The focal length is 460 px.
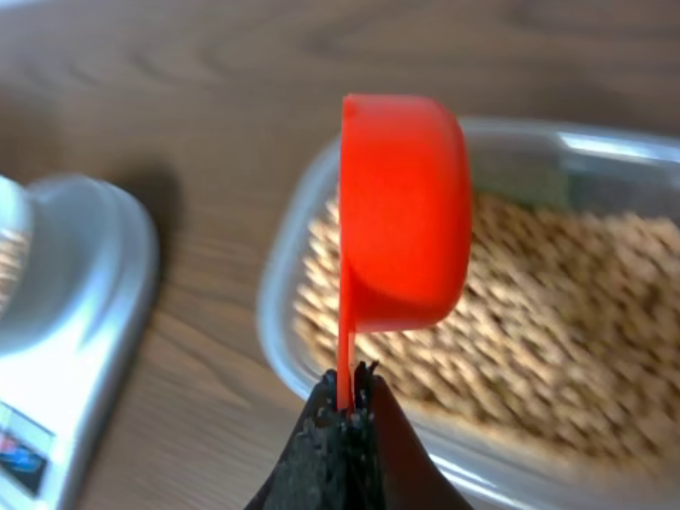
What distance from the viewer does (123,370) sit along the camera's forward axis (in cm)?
29.3

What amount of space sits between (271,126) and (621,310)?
23.9 centimetres

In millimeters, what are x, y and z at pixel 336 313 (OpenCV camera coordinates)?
(-1, 23, 181)

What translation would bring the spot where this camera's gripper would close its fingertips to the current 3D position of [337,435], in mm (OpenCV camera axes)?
(0, -5, -20)

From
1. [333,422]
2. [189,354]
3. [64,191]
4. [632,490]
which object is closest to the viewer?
[333,422]

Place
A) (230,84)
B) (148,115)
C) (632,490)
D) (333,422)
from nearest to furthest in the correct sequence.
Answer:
(333,422), (632,490), (230,84), (148,115)

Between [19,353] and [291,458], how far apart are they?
27.9cm

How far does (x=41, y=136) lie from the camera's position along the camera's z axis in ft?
1.450

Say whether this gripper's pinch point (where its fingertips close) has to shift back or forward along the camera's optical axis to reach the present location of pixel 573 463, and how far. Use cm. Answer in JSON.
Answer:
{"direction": "forward", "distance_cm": 5.1}

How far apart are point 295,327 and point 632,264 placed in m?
0.125

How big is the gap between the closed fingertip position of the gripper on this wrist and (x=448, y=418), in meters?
0.078

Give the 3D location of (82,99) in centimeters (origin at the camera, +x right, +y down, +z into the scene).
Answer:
(-24.5, -14.8, 43.2)

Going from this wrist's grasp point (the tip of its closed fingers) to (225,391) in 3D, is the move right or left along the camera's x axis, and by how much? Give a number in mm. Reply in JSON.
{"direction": "left", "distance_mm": 64}

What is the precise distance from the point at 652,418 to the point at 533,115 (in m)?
0.159

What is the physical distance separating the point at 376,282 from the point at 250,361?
0.593 feet

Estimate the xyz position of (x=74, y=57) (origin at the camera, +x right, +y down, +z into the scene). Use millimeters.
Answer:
(-275, -205, 469)

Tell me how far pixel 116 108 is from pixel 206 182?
0.152m

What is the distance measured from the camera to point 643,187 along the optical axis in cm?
15.3

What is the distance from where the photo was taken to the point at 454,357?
168 millimetres

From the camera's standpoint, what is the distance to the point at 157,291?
1.010 feet

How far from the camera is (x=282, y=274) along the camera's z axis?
18.5 centimetres

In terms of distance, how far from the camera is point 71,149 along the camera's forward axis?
0.411m

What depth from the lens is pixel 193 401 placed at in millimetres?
267

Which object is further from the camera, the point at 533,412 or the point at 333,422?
the point at 533,412

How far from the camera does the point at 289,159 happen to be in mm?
299

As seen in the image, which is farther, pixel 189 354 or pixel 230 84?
pixel 230 84

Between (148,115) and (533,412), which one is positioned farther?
(148,115)
